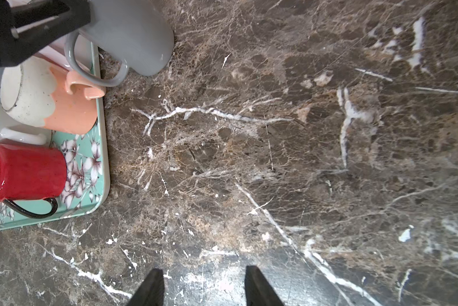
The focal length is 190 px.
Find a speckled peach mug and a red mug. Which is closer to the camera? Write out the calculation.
Speckled peach mug: at (45, 100), depth ≈ 25.1 cm
Red mug: at (22, 171), depth ≈ 29.4 cm
Compare the depths: 25.1 < 29.4
Closer: speckled peach mug
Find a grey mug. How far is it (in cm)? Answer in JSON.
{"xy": [127, 28], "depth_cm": 20.8}
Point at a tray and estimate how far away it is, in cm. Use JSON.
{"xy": [85, 192], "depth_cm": 32.6}
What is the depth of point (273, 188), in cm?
20.6
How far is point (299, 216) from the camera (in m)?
0.194
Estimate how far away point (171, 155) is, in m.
0.262
